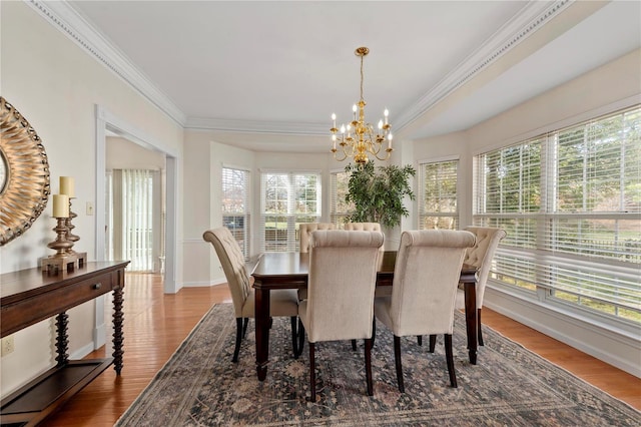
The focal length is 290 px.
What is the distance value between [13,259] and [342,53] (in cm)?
293

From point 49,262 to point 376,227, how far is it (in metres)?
2.89

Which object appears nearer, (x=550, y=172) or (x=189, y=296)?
(x=550, y=172)

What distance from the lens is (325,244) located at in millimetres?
1695

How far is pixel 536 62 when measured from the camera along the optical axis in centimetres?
238

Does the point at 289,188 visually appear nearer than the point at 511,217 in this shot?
No

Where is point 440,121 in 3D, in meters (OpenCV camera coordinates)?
(1.57, -1.20, 3.84)

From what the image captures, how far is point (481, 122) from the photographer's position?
12.8 ft

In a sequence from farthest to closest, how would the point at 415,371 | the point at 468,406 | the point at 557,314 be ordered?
the point at 557,314 > the point at 415,371 > the point at 468,406

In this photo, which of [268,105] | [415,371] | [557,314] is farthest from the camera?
[268,105]

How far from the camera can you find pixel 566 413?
1740 mm

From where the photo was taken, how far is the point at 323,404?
180 centimetres

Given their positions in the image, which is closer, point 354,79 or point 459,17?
point 459,17

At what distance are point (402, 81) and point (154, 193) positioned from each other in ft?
16.0

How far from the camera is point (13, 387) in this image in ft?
5.90

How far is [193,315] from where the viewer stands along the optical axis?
11.2 feet

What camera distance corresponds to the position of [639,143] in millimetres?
2230

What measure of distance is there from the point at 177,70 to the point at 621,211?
14.1ft

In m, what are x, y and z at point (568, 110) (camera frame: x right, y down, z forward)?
(2.33, -0.97, 2.75)

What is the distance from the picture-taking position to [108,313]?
351 centimetres

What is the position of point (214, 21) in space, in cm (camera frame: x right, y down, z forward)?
(-84, -153, 233)

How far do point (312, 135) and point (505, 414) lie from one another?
431cm

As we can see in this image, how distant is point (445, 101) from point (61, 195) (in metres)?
3.75
